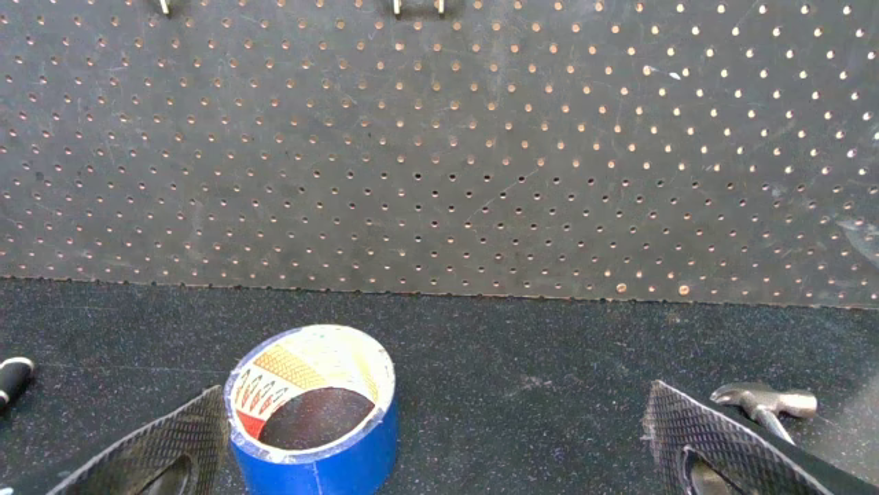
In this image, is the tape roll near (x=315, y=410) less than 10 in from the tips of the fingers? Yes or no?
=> yes
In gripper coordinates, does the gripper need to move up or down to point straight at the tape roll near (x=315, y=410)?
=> down
